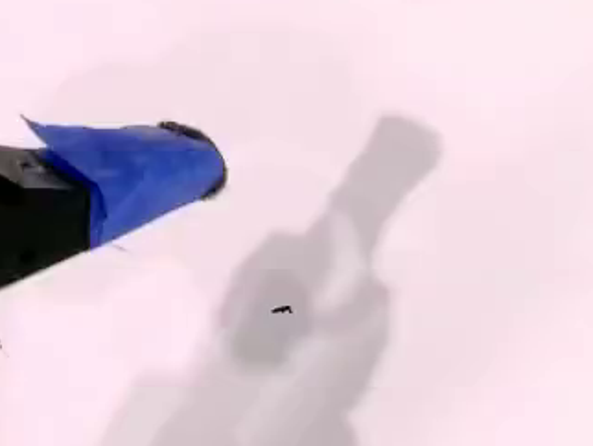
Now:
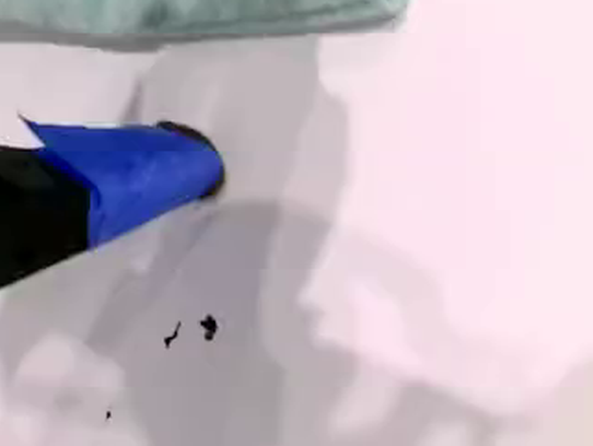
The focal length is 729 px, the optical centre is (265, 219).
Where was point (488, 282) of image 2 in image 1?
out of view
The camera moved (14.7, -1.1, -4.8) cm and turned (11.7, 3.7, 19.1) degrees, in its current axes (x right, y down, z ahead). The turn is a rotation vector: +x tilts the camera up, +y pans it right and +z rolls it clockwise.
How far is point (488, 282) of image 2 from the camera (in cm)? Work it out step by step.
Match in image 1: out of view, so can't triangulate
Estimated depth ≈ 8.0 cm
